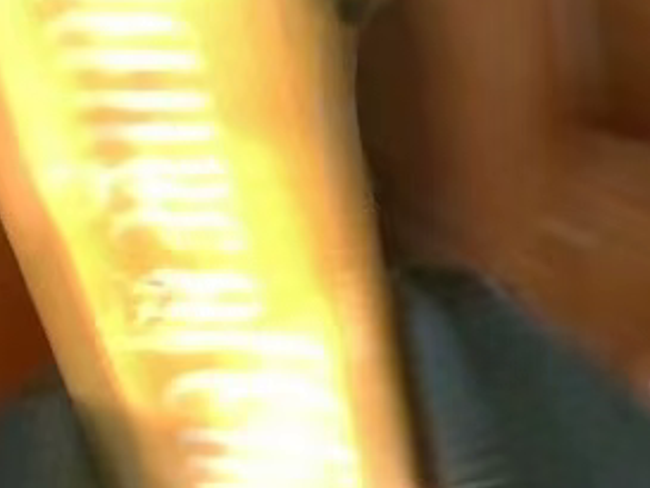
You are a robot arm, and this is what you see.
1. If I drew a straight line from the orange book at <175, 241> to pixel <194, 124>, how long would it be (cm)?
1.0 cm
2. What's the camera's distance to the orange book at <175, 241>?
(a) 7.5 cm
(b) 4.5 cm
(c) 2.7 cm
a
3. How far away does pixel <501, 296> sit from the point where this was shot?
(a) 30.2 cm
(b) 13.2 cm
(c) 20.0 cm
(d) 8.8 cm
d
4. Compute the depth of pixel <201, 284> in camera coordinates.
(a) 11.0 cm
(b) 7.7 cm
b
5. Say the depth of pixel <172, 320>.
(a) 7.8 cm
(b) 19.7 cm
(c) 31.3 cm
(d) 12.4 cm
a
6. How much distance lies between pixel <201, 284> and pixel <501, 296>, point to point?
(a) 3.9 cm
(b) 2.8 cm
b
